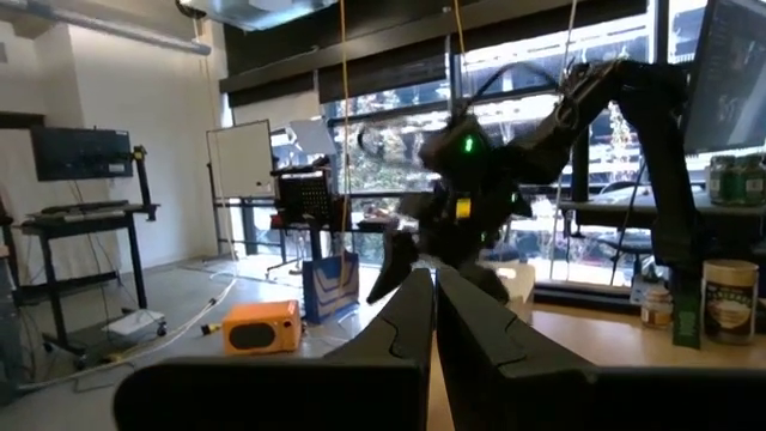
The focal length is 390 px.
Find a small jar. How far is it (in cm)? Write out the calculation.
Position in the image: (658, 301)
Endpoints: (657, 287), (657, 328)
Size in the image = 328 − 287 = 41 px
Real size ≈ 6.4 cm
Depth = focal length × real size / size in the image = 390 × 6.4 / 41 = 60.9 cm
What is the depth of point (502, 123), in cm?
348.9
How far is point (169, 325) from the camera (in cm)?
304.0
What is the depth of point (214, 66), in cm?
516.2
